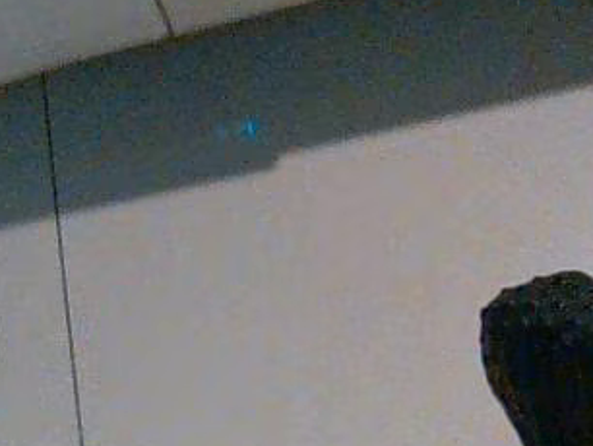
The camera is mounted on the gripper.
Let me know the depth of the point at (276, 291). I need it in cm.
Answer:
approx. 64.9 cm
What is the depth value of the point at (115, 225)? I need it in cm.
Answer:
approx. 67.5 cm
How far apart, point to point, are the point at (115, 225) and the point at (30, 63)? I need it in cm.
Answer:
approx. 15.8 cm
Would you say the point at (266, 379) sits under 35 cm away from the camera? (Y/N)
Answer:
N
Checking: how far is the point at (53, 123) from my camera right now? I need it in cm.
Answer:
approx. 70.4 cm
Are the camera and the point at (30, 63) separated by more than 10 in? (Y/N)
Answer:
Y
